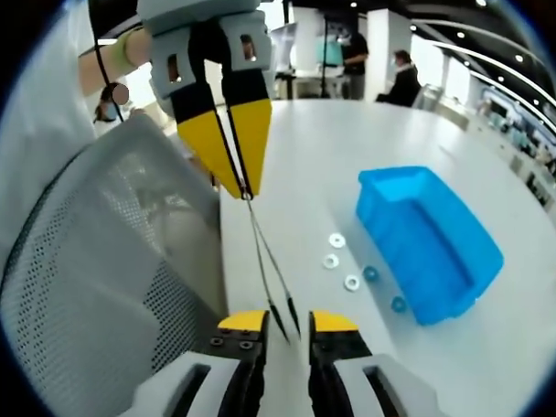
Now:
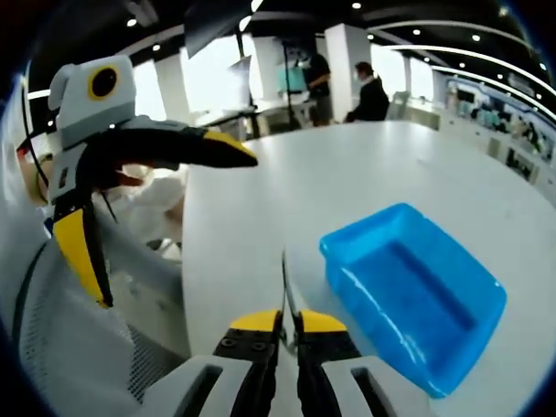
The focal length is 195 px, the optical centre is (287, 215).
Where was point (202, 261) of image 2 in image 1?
hidden
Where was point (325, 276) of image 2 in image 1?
[354, 211]
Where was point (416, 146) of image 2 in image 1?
[441, 135]
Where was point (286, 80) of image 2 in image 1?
[324, 52]
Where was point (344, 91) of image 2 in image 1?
[379, 74]
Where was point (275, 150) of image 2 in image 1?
[309, 112]
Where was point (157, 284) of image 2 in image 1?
[197, 200]
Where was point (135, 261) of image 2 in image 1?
[181, 173]
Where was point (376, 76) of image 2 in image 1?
[412, 65]
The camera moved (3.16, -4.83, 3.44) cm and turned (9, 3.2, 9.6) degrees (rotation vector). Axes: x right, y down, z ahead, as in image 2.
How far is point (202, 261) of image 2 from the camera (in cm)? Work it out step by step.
Same point in image 1: hidden, so can't triangulate
Estimated depth ≈ 24.0 cm
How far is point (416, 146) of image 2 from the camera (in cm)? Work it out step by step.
Same point in image 1: (441, 135)
Lens distortion: too large to triangulate
Estimated depth ≈ 52.5 cm
